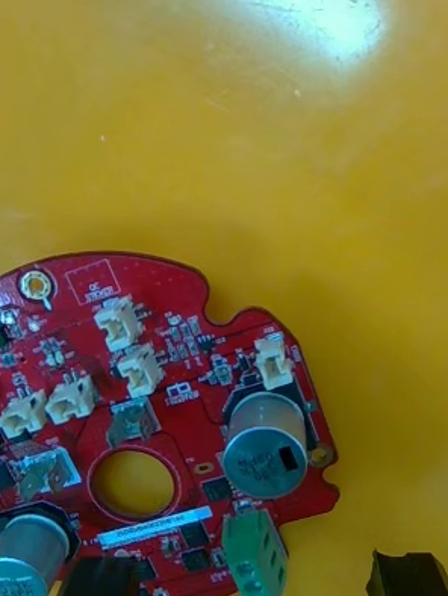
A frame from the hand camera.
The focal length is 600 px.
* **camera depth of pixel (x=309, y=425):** 125 millimeters.
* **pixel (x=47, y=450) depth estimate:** 132 millimeters.
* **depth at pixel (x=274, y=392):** 123 millimeters.
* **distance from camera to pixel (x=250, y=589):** 124 millimeters.
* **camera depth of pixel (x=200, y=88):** 125 millimeters.
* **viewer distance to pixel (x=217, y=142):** 126 millimeters.
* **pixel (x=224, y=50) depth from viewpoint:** 122 millimeters.
